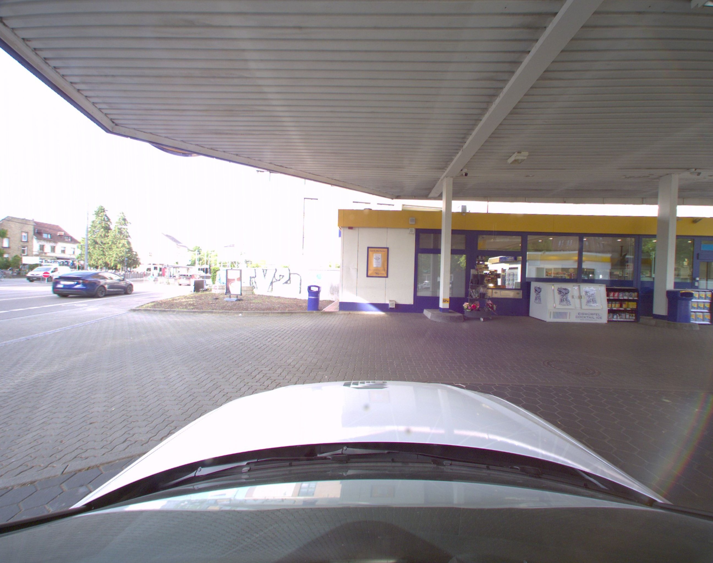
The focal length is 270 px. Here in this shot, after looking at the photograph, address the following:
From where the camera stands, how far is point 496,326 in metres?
7.41

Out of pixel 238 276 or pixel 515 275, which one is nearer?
pixel 515 275

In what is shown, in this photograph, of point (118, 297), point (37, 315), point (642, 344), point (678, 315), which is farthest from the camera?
point (118, 297)

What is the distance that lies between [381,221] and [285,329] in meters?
4.79

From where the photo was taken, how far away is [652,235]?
903cm

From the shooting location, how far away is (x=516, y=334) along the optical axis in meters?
6.54

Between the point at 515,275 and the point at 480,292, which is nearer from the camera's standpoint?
the point at 480,292

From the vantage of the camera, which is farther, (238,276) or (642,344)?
(238,276)

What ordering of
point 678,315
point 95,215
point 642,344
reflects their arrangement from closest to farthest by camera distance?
point 642,344 < point 678,315 < point 95,215

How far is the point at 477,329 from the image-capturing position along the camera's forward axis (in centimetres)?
702

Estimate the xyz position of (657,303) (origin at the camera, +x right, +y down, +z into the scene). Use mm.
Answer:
(9298, 724, 8393)

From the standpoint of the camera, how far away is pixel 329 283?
1432 cm

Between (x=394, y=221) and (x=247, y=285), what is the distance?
13.9 metres

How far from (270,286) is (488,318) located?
44.7ft

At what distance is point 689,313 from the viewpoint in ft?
28.1

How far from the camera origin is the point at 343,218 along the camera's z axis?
9267 mm

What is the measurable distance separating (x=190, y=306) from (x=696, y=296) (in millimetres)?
18095

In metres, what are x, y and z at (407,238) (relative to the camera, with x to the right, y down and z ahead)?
(1.62, -1.44, 9.35)

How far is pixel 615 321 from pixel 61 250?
10333 cm

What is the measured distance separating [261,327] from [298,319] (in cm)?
129

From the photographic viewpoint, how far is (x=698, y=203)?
10440 mm

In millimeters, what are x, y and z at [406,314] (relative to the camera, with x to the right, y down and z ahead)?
(1512, 1155, 8960)

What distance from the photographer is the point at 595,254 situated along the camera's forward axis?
46.0ft
